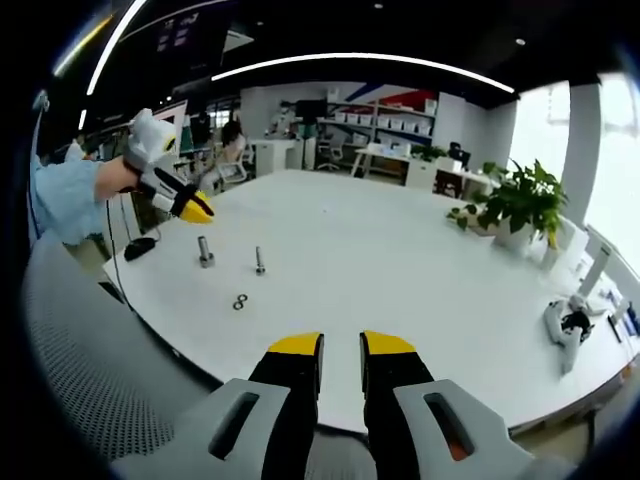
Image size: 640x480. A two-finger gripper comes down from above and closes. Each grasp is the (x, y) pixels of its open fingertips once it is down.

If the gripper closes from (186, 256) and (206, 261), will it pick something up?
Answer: No

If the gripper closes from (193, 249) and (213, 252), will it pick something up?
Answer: Yes

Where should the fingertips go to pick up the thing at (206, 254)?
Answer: [[193, 254], [214, 245]]

